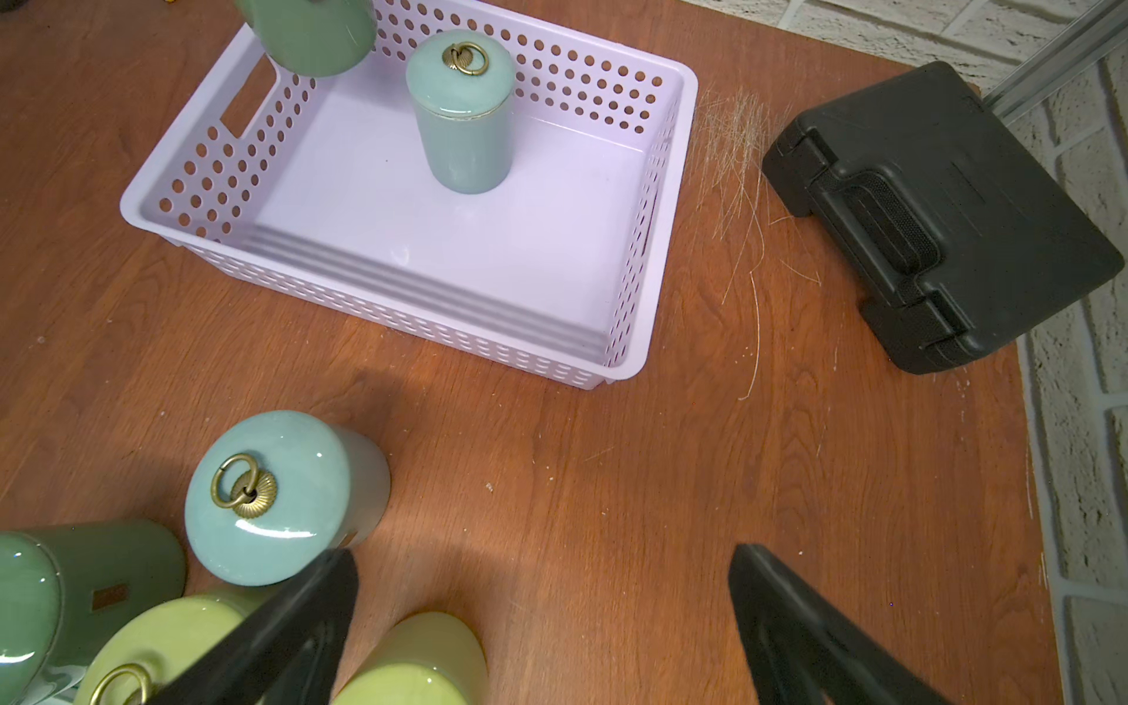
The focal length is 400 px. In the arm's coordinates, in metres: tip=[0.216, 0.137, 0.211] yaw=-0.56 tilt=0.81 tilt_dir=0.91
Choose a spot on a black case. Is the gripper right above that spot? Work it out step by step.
Black case: pixel (973, 248)
Going straight down, the gripper lands at: (518, 522)
Error right in the image ≈ 0.345 m
Error up in the image ≈ 0.187 m
Image right, in the arm's axes = (cos(yaw), sin(yaw)) = (cos(-0.56), sin(-0.56)) = (0.847, -0.531)
Image up, in the arm's axes = (-sin(yaw), cos(yaw)) = (0.531, 0.847)
Move = error right × image right + error up × image up = 0.345 × (0.847, -0.531) + 0.187 × (0.531, 0.847) = (0.392, -0.025) m
Target = tip + move = (0.216, 0.137) + (0.392, -0.025) = (0.608, 0.112) m
Distance to move = √(0.392² + (-0.025)²) = 0.393 m
Lined up (within 0.02 m)? 0.393 ≥ 0.02, so no
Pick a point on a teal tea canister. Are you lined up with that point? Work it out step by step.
Teal tea canister: pixel (84, 576)
Going straight down, the gripper lands at: (518, 522)
Error right in the image ≈ -0.219 m
Error up in the image ≈ -0.021 m
Image right, in the arm's axes = (cos(yaw), sin(yaw)) = (cos(-0.56), sin(-0.56)) = (0.847, -0.531)
Image up, in the arm's axes = (-sin(yaw), cos(yaw)) = (0.531, 0.847)
Move = error right × image right + error up × image up = -0.219 × (0.847, -0.531) + (-0.021) × (0.531, 0.847) = (-0.197, 0.099) m
Target = tip + move = (0.216, 0.137) + (-0.197, 0.099) = (0.019, 0.236) m
Distance to move = √((-0.197)² + 0.099²) = 0.220 m
Lined up (within 0.02 m)? 0.220 ≥ 0.02, so no
